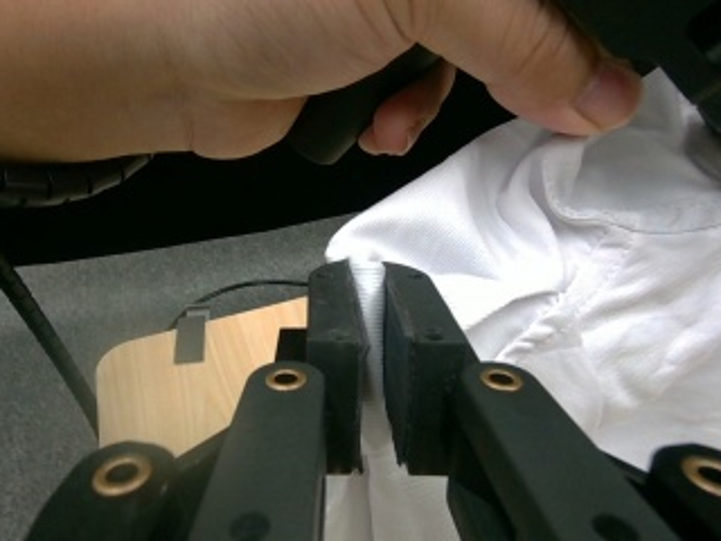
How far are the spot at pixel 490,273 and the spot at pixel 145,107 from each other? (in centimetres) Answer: 9.7 cm
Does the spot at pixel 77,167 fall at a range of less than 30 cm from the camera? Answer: Yes
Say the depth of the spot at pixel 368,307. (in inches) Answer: 4.2 in
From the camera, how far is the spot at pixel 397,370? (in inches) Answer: 3.4 in
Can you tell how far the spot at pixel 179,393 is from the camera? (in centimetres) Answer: 31.7 cm
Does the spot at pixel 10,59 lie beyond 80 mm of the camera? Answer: Yes
